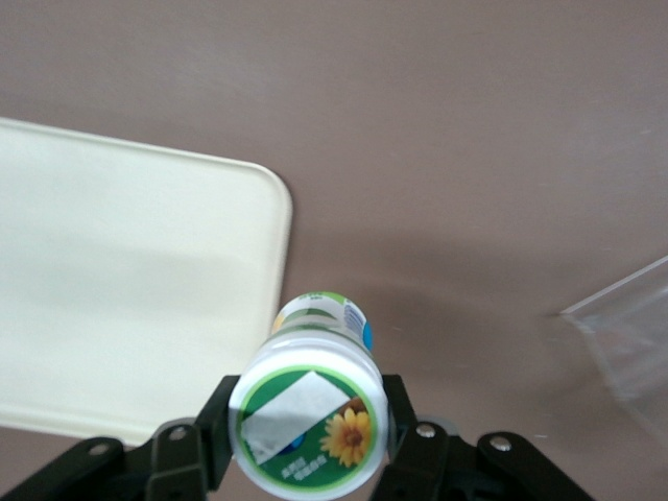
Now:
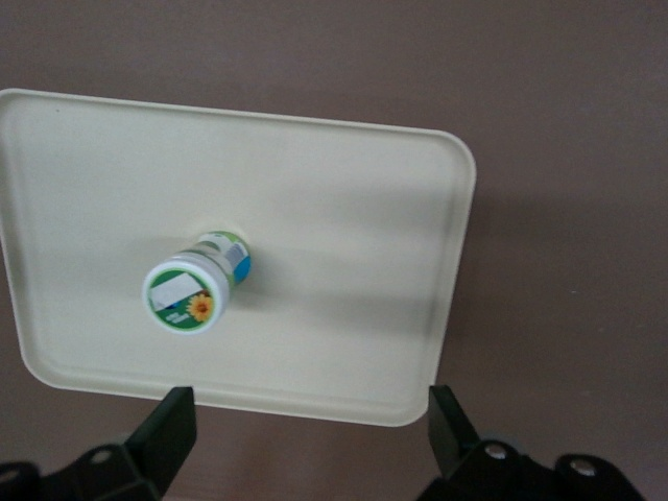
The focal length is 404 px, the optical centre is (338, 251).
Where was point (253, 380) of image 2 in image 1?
[80, 405]
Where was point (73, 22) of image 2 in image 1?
out of view
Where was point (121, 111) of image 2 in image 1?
out of view
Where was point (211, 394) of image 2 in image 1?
[34, 418]
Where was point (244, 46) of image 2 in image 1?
[75, 72]
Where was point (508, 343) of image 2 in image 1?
hidden
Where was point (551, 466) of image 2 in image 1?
on the gripper
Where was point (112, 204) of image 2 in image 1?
out of view
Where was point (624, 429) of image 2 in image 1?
hidden
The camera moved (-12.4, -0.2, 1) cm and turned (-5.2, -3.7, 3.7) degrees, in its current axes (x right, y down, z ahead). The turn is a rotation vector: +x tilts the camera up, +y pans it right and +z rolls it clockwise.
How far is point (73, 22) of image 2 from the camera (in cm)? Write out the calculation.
Match in image 1: out of view, so can't triangulate
Depth ≈ 29.7 cm
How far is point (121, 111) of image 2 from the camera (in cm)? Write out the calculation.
Match in image 1: out of view, so can't triangulate
Depth ≈ 31.4 cm
